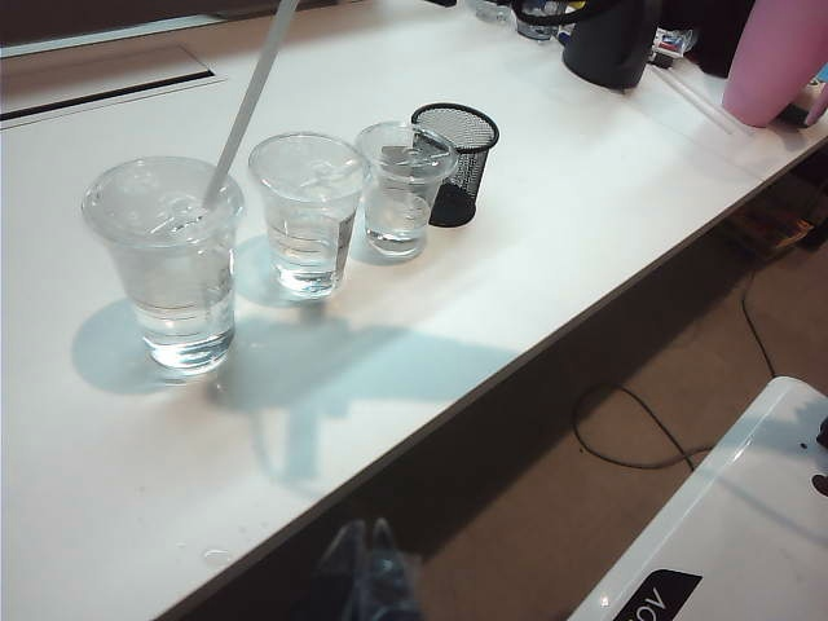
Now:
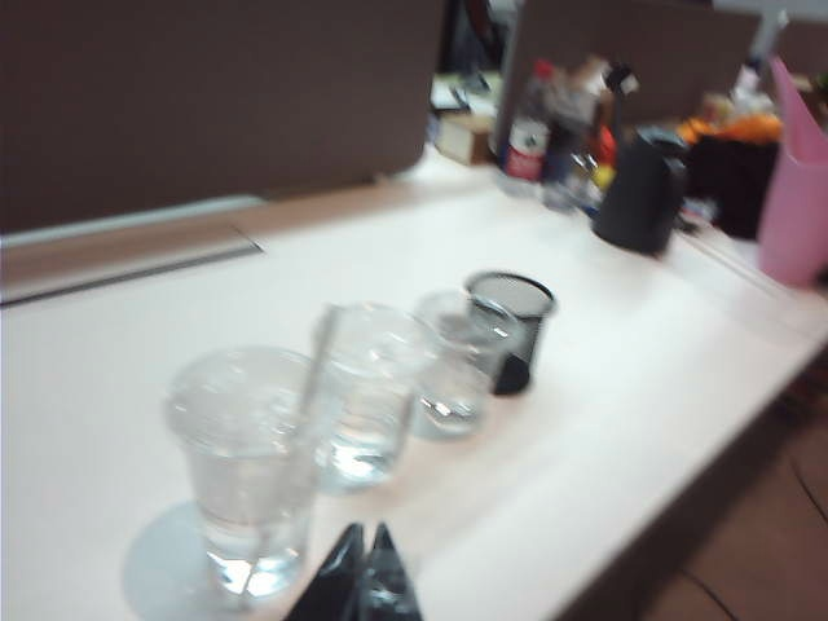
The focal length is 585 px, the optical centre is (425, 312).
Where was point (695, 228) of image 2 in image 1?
[671, 63]
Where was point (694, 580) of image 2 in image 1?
[632, 396]
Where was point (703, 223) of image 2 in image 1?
[679, 57]
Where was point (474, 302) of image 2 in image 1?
[416, 133]
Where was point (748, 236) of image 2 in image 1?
[722, 71]
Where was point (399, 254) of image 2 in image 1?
[357, 82]
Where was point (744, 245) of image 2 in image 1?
[714, 80]
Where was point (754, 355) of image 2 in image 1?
[695, 192]
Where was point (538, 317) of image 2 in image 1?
[480, 149]
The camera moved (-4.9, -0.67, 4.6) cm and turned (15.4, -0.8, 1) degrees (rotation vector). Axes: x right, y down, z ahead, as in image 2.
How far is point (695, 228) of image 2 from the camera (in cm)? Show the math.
Same point in image 1: (671, 63)
Lens distortion: small
Corrected for the turn = (671, 63) rotated by (-15.4, 0.8, -1) degrees = (660, 229)
Disparity in x = 660 - 695 = -35 px
Pixels from centre = 660 - 425 = 235 px
Depth = (focal length * move right - pixels from centre * move ahead) / disparity = (585 * (-4.9) - 235 * 4.6) / (-35) = (-2866.5 - 1081) / (-35) = -3947.5 / (-35) = 112.8 cm
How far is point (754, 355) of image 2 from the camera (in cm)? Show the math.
Same point in image 1: (695, 192)
Lens distortion: small
Corrected for the turn = (695, 192) rotated by (-15.4, 0.8, -1) degrees = (699, 346)
Disparity in x = 699 - 754 = -55 px
Pixels from centre = 699 - 425 = 274 px
Depth = (focal length * move right - pixels from centre * move ahead) / disparity = (585 * (-4.9) - 274 * 4.6) / (-55) = (-2866.5 - 1260.4) / (-55) = -4126.9 / (-55) = 75.0 cm
